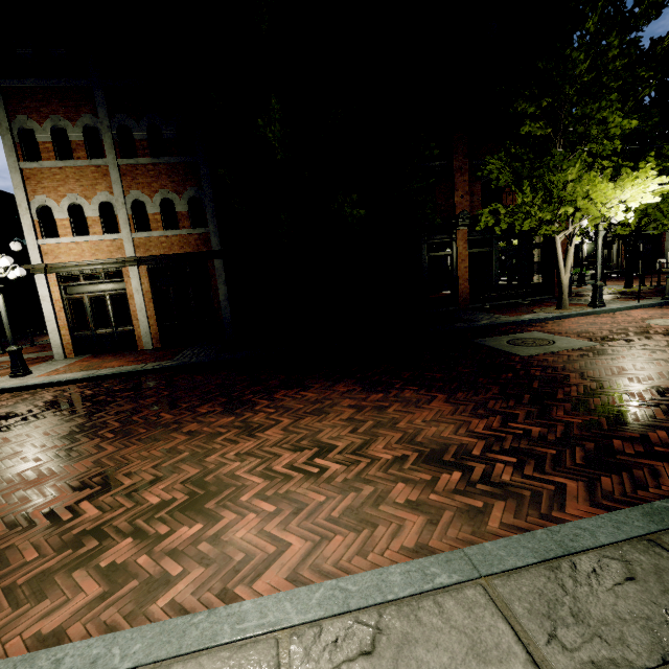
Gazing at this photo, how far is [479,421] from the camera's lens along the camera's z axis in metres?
4.49

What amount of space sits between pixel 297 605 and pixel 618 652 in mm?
1668

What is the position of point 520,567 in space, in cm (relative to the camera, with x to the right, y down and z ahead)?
(119, 149, 215)

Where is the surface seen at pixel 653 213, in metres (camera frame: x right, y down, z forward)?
(13.78, -5.21, 14.43)

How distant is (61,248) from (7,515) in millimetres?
11535

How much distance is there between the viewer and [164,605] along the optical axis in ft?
7.51

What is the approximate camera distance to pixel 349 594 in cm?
207

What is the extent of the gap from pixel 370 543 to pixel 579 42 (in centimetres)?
1311

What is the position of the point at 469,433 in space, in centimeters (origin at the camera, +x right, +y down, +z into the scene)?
(170, 124, 421)

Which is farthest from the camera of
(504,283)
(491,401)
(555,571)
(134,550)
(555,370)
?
(504,283)

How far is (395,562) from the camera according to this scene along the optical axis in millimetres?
2445

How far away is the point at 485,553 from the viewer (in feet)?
7.43

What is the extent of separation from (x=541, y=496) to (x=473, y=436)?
1168 mm

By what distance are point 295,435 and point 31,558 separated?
9.02 ft

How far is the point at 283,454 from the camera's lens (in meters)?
4.15

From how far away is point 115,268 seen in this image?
12.2 meters

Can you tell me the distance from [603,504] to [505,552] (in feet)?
4.07

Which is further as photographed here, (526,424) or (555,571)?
(526,424)

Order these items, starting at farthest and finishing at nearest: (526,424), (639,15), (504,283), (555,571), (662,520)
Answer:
(504,283) > (639,15) > (526,424) > (662,520) > (555,571)

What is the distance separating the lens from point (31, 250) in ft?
37.8

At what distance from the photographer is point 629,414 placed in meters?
4.29

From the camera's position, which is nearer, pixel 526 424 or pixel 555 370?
pixel 526 424

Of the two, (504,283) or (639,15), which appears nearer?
(639,15)
